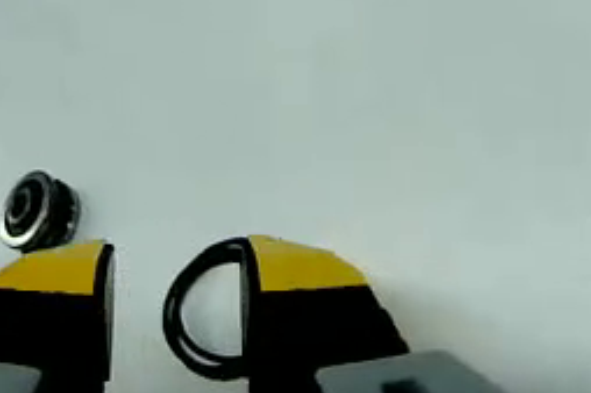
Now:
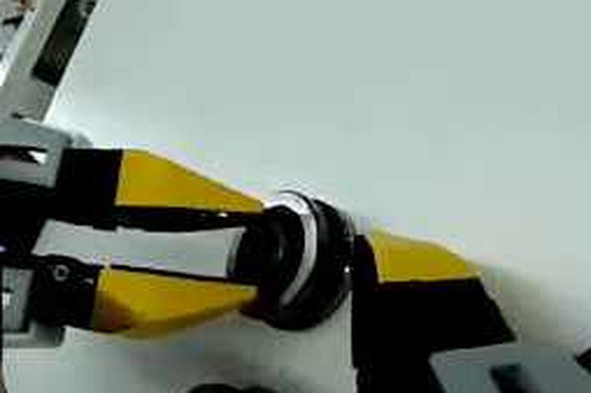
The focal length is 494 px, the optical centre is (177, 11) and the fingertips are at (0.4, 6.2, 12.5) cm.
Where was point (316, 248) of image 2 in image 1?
[50, 203]
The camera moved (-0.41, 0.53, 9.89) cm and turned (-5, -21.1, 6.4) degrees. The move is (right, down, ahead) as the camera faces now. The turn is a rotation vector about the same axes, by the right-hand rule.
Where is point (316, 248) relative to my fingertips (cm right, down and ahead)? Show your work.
Match in image 1: (50, 203)
Lens distortion: noticeable, but triangulation still works here
Corrected for the turn = (50, 203) rotated by (5, 21.1, -6.4) degrees = (254, 154)
Parallax in y = 154 − 248 = -94 px
Pixels from centre = 154 − 11 = 143 px
Depth = (focal length × move down − pixels from centre × move ahead) ÷ parallax = (494 × 0.53 − 143 × 9.89) ÷ (-94) = (261.82 − 1414.27) ÷ (-94) = -1152.45 ÷ (-94) = 12.3 cm
Right of the camera ≈ 3.9 cm
Down from the camera ≈ 6.7 cm
Offset = (right, down, depth) − fingertips = (3.9, 6.7, 12.3) − (0.4, 6.2, 12.5) = (3.5, 0.5, -0.2) cm
Between the fingers? maybe
